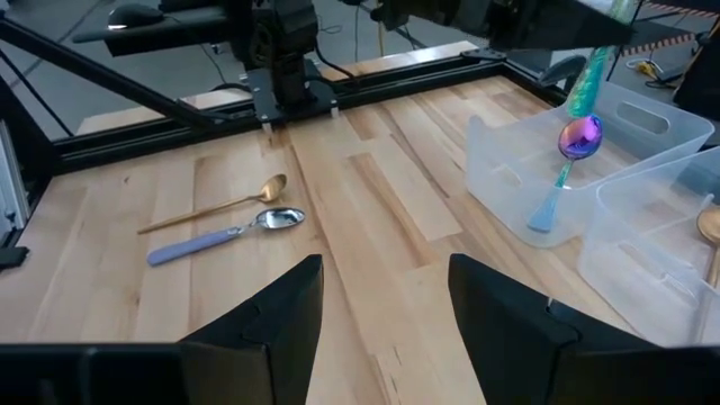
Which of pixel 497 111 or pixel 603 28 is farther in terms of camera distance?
pixel 497 111

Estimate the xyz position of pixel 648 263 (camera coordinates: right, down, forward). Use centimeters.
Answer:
(22.7, 4.5, 28.2)

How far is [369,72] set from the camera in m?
0.674

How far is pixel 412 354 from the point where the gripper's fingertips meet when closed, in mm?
197

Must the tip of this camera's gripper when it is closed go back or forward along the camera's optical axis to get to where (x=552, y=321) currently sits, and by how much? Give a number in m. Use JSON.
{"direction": "back", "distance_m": 0.043}

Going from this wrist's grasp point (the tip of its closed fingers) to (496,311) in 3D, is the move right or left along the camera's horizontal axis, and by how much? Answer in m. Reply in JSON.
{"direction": "right", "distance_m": 0.019}

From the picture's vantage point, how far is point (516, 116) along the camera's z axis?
0.529 m

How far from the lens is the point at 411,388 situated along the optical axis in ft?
0.853

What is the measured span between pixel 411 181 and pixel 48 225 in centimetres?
43.2

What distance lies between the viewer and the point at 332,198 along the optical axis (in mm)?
425

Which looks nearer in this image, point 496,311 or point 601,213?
point 496,311

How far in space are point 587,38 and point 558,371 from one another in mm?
290

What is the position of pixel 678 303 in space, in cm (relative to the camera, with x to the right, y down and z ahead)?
(25.7, 7.8, 29.0)

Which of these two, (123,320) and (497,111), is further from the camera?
(497,111)

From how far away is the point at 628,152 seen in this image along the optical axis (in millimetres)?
430

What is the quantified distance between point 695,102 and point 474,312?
103.90 inches

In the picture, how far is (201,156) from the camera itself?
0.515m

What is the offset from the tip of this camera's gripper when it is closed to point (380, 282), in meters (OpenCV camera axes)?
(0.011, 0.052, 0.222)

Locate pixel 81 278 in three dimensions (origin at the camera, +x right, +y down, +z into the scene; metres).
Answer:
(-0.276, 0.073, 0.362)

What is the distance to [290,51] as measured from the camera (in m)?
0.503

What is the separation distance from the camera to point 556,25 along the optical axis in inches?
10.45

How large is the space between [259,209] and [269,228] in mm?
37

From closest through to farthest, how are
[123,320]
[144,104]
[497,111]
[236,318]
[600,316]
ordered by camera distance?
[236,318] < [600,316] < [123,320] < [144,104] < [497,111]

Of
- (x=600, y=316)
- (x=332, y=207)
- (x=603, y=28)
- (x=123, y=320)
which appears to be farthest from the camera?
(x=332, y=207)

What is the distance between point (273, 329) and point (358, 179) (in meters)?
0.389

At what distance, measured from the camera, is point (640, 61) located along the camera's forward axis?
2513 mm

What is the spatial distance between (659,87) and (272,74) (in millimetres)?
2660
